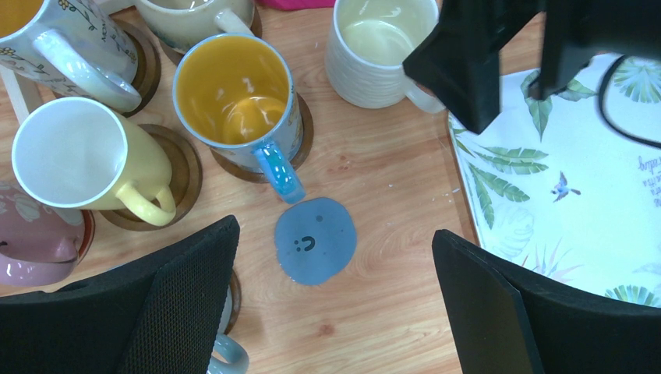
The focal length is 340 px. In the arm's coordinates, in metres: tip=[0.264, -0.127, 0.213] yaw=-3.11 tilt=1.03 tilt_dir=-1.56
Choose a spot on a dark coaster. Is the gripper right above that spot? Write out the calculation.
Dark coaster: at (180, 151)
Where the gripper would land: (330, 238)
Offset right in the image ≈ -0.156 m
Offset up in the image ≈ 0.085 m
Image right, in the arm's axes = (cos(yaw), sin(yaw)) = (cos(-3.11), sin(-3.11)) = (-1.000, -0.032)
Image up, in the arm's axes = (-sin(yaw), cos(yaw)) = (0.032, -1.000)
Move = offset right × image right + offset up × image up = -0.156 × (-1.000, -0.032) + 0.085 × (0.032, -1.000) = (0.159, -0.080) m
New position = tip + move = (0.264, -0.127) + (0.159, -0.080) = (0.423, -0.207) m
Distance to move = √(0.159² + (-0.080)²) = 0.178 m
Lined up (within 0.02 m)? 0.178 ≥ 0.02, so no
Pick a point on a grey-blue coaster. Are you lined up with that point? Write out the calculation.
Grey-blue coaster: at (315, 229)
Where the gripper would land: (330, 238)
Offset right in the image ≈ -0.017 m
Offset up in the image ≈ 0.009 m
Image right, in the arm's axes = (cos(yaw), sin(yaw)) = (cos(-3.11), sin(-3.11)) = (-1.000, -0.032)
Image up, in the arm's axes = (-sin(yaw), cos(yaw)) = (0.032, -1.000)
Move = offset right × image right + offset up × image up = -0.017 × (-1.000, -0.032) + 0.009 × (0.032, -1.000) = (0.017, -0.008) m
New position = tip + move = (0.264, -0.127) + (0.017, -0.008) = (0.281, -0.135) m
Distance to move = √(0.017² + (-0.008)²) = 0.019 m
Lined up (within 0.02 m)? 0.019 < 0.02, so yes
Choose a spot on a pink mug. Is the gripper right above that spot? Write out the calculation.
Pink mug: at (47, 233)
Where the gripper would land: (330, 238)
Offset right in the image ≈ -0.240 m
Offset up in the image ≈ -0.001 m
Image right, in the arm's axes = (cos(yaw), sin(yaw)) = (cos(-3.11), sin(-3.11)) = (-1.000, -0.032)
Image up, in the arm's axes = (-sin(yaw), cos(yaw)) = (0.032, -1.000)
Move = offset right × image right + offset up × image up = -0.240 × (-1.000, -0.032) + (-0.001) × (0.032, -1.000) = (0.240, 0.009) m
New position = tip + move = (0.264, -0.127) + (0.240, 0.009) = (0.504, -0.118) m
Distance to move = √(0.240² + 0.009²) = 0.240 m
Lined up (within 0.02 m)? 0.240 ≥ 0.02, so no
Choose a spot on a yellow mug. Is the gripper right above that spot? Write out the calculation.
Yellow mug: at (90, 164)
Where the gripper would land: (330, 238)
Offset right in the image ≈ -0.219 m
Offset up in the image ≈ 0.061 m
Image right, in the arm's axes = (cos(yaw), sin(yaw)) = (cos(-3.11), sin(-3.11)) = (-1.000, -0.032)
Image up, in the arm's axes = (-sin(yaw), cos(yaw)) = (0.032, -1.000)
Move = offset right × image right + offset up × image up = -0.219 × (-1.000, -0.032) + 0.061 × (0.032, -1.000) = (0.221, -0.054) m
New position = tip + move = (0.264, -0.127) + (0.221, -0.054) = (0.485, -0.181) m
Distance to move = √(0.221² + (-0.054)²) = 0.228 m
Lined up (within 0.02 m)? 0.228 ≥ 0.02, so no
